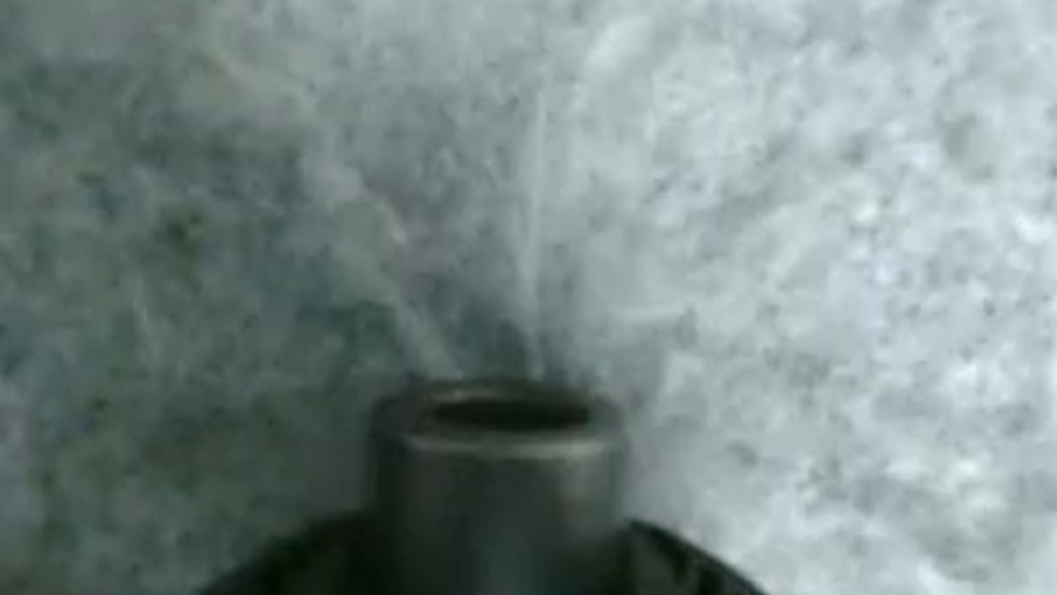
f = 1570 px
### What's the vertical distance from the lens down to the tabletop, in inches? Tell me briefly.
It's 4.8 in up.

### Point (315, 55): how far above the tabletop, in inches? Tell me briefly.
It's 0.0 in up.

